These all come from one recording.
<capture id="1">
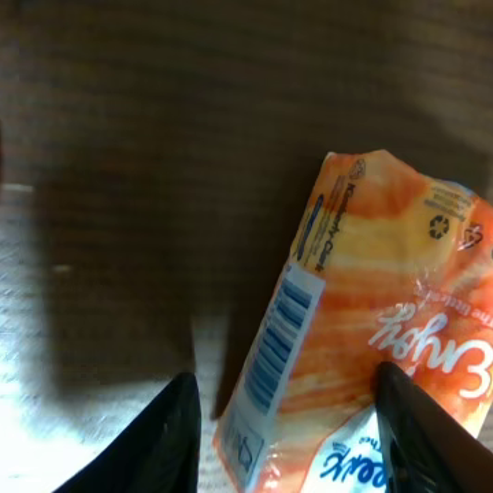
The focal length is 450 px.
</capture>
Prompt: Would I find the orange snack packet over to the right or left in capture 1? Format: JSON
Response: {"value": "right"}

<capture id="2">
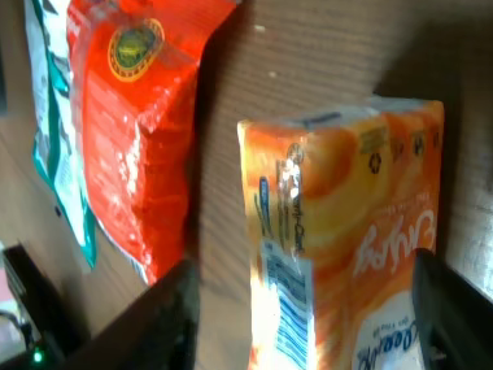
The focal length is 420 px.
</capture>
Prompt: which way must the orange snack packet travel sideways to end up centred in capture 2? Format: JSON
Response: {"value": "left"}

